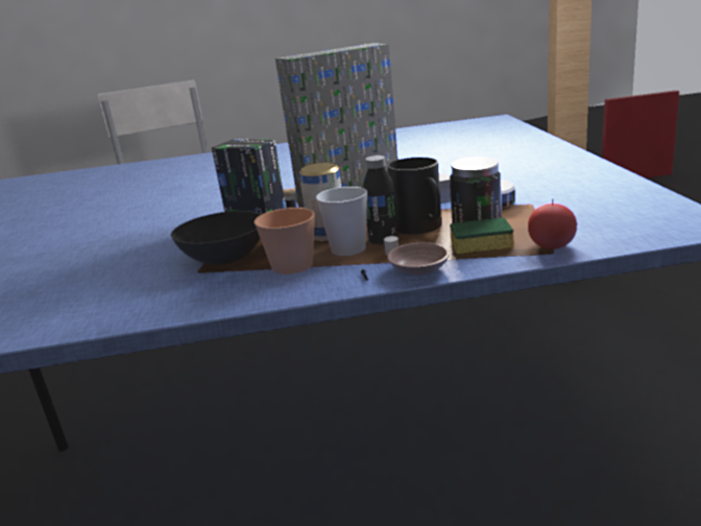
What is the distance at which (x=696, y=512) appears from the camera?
137.2 cm

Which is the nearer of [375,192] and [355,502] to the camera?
[375,192]

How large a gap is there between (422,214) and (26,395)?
1.755 meters

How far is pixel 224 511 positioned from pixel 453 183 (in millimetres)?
1049

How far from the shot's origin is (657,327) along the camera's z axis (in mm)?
2095

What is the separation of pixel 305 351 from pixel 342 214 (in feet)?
4.385

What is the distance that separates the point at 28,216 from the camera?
4.628 feet

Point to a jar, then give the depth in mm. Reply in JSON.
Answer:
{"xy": [475, 190], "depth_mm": 972}

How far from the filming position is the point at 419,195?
3.350 ft

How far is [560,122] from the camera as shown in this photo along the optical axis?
221.7cm

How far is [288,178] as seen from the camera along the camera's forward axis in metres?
1.468

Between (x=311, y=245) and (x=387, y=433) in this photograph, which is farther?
(x=387, y=433)

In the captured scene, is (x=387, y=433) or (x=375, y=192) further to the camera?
(x=387, y=433)

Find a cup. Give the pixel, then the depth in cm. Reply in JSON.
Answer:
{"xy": [344, 218], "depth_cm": 96.1}

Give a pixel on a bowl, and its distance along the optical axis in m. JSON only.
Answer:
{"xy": [218, 232], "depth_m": 1.095}

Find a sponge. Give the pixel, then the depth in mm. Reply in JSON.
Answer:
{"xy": [482, 235], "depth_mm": 937}

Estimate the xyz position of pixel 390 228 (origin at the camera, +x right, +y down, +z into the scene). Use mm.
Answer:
(65, -57, 1015)

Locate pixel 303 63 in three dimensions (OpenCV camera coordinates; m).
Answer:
(-0.076, -0.322, 1.011)

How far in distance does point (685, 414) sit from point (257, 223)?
1373 mm

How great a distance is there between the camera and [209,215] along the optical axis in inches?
43.03

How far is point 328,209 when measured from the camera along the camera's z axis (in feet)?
3.151
